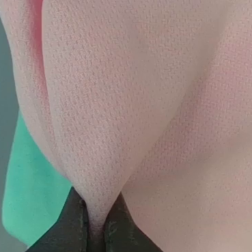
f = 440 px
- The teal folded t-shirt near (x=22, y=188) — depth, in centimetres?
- about 32.8 cm
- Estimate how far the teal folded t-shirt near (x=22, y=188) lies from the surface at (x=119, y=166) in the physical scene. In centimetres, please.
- about 22.5 cm
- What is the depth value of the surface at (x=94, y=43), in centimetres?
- about 11.7 cm
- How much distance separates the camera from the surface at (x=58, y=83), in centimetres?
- about 11.5 cm
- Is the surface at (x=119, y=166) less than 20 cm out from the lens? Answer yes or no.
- yes
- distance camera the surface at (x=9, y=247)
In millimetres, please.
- about 413 mm
